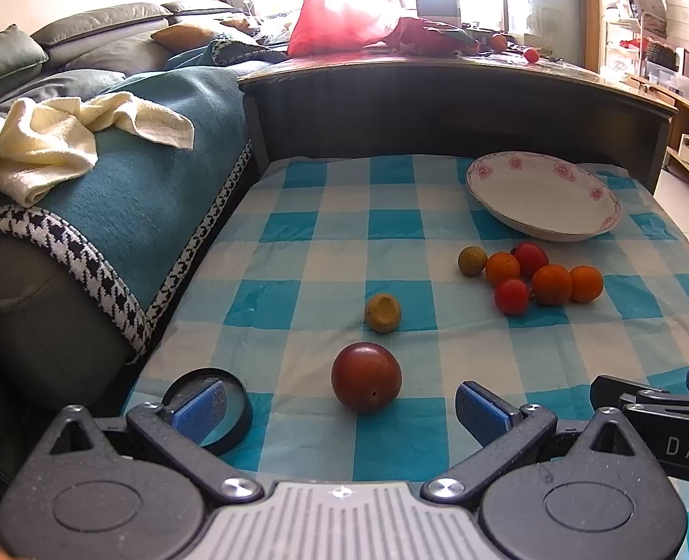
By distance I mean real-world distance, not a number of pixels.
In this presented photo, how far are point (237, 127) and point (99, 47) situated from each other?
3.339ft

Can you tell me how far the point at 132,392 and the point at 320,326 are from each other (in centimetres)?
15.5

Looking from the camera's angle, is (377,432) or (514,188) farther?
(514,188)

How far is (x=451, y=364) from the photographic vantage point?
0.749 ft

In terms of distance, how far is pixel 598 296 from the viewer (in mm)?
251

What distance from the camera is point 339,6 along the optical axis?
0.572 metres

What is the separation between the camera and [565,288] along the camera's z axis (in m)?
0.239

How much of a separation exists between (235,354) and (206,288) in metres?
0.087

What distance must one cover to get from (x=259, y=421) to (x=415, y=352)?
116 millimetres

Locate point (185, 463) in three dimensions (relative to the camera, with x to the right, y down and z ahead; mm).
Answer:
(-35, 40, 64)

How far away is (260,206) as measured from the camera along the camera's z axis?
0.406m

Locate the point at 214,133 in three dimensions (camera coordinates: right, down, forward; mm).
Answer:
(-148, -171, 363)

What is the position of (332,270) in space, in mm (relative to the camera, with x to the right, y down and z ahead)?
(-11, -8, 312)

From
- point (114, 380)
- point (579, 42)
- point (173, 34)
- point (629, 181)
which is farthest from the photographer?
point (579, 42)

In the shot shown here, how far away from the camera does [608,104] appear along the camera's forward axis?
0.337 meters

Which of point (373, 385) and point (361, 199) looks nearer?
point (373, 385)

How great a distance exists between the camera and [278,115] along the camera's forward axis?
1.416 feet

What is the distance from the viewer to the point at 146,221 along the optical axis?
0.816 feet

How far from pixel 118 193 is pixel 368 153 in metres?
0.329

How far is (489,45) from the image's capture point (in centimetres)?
62.2

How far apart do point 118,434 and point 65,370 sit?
0.175 metres

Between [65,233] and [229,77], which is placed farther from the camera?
[229,77]

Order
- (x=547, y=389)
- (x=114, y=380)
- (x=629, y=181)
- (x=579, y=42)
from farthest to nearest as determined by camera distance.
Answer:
(x=579, y=42), (x=629, y=181), (x=114, y=380), (x=547, y=389)
